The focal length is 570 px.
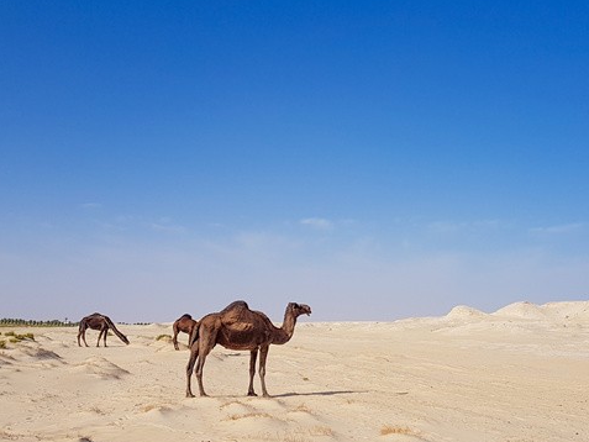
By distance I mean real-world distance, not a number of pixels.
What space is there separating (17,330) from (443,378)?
60.6 meters

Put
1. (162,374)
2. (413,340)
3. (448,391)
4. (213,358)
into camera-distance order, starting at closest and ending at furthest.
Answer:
(448,391), (162,374), (213,358), (413,340)

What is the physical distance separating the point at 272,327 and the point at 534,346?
3557cm

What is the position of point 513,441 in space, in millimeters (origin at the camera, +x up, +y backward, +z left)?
(-5232, -12725, -5153)

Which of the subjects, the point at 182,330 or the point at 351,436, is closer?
the point at 351,436

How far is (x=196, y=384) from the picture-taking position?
22.8 meters

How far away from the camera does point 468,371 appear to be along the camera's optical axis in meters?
31.3

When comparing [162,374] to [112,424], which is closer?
[112,424]

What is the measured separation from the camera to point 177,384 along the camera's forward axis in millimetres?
23221

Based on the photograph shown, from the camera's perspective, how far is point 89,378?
2422cm

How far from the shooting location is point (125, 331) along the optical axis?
72.8 m

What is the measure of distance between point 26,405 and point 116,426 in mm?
6172

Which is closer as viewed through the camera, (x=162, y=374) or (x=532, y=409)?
(x=532, y=409)

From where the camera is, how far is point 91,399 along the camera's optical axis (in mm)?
19359

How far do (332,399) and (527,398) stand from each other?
827cm

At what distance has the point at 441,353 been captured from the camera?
4238 centimetres

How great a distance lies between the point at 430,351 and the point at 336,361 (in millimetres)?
11853

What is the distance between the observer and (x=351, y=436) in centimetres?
1287

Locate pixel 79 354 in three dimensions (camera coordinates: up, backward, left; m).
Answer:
(-7.99, -35.30, 12.41)

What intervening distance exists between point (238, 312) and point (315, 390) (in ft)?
18.2

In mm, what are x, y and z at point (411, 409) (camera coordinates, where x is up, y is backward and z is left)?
(-5842, -17059, -3630)

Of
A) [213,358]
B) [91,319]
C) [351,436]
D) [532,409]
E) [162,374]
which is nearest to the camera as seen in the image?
[351,436]

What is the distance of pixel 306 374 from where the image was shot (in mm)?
28219
